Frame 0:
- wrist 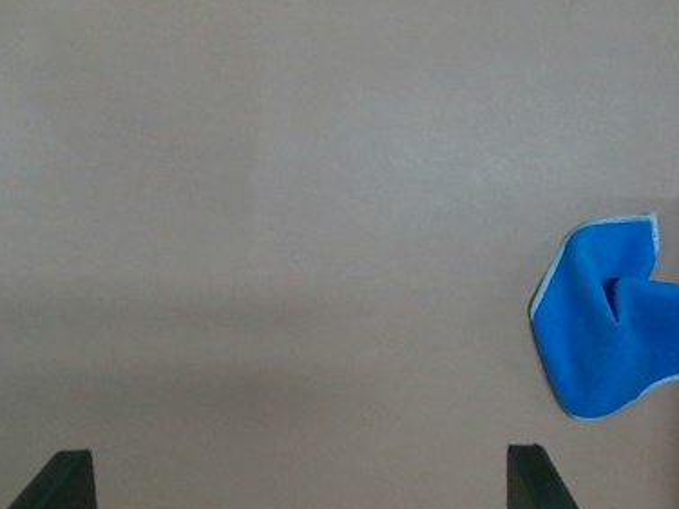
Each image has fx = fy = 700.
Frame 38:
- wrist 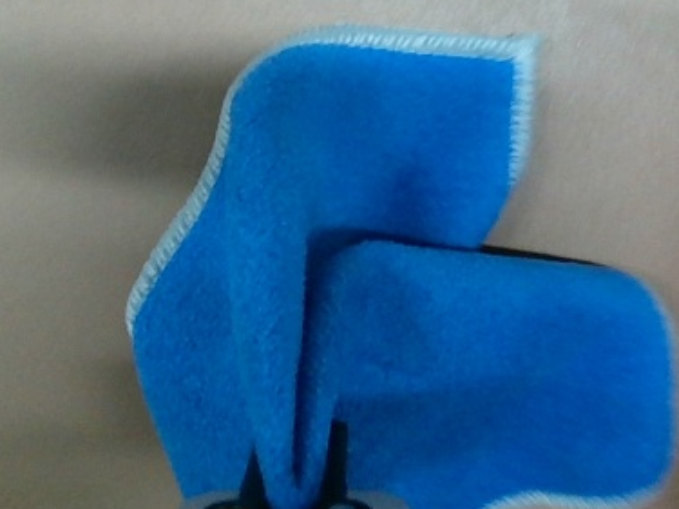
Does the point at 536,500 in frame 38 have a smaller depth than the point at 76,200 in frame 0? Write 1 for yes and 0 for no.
1

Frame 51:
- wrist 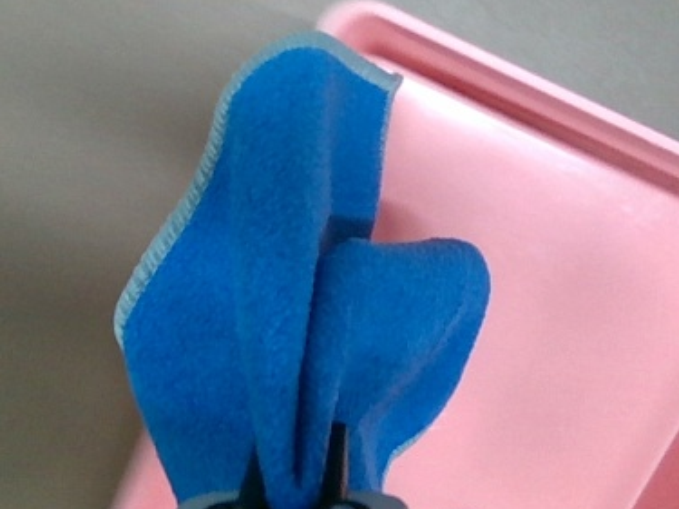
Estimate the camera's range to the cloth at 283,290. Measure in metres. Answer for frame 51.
0.130

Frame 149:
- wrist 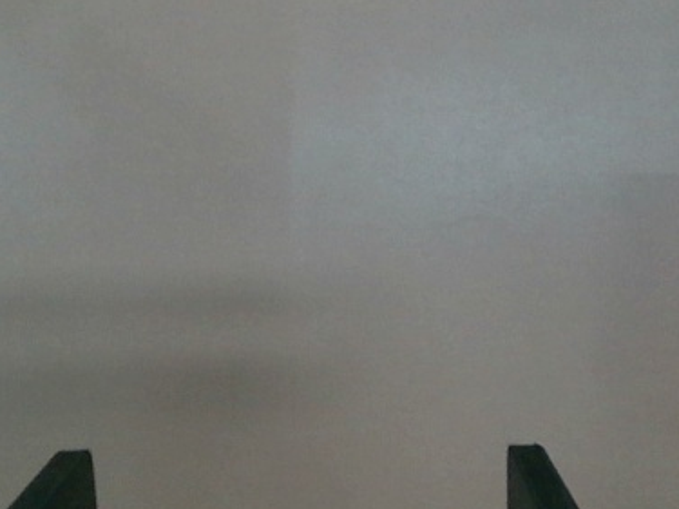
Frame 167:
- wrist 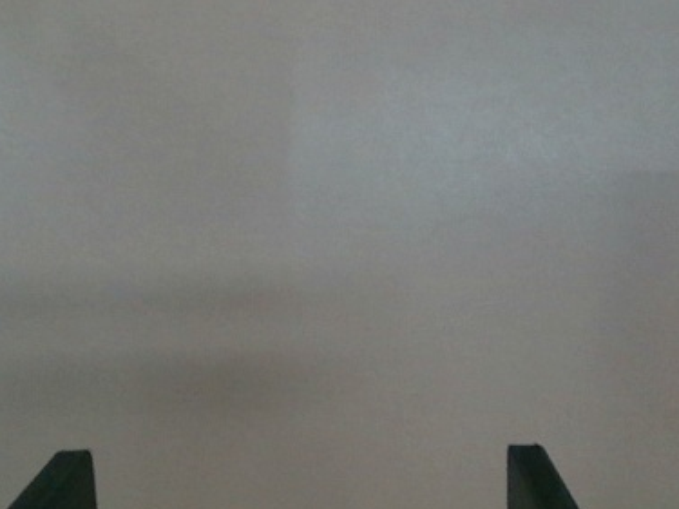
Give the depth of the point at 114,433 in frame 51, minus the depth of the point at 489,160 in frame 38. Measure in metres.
0.183

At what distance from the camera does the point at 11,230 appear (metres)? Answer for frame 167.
0.647

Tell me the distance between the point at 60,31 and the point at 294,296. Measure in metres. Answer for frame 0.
0.327

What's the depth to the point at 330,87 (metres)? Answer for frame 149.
0.629

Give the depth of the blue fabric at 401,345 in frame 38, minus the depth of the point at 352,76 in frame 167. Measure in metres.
-0.450

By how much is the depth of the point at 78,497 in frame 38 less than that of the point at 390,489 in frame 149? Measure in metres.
0.432

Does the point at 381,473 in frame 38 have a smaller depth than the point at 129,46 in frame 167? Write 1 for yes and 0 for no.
1

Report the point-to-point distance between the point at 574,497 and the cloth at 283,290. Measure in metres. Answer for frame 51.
0.294

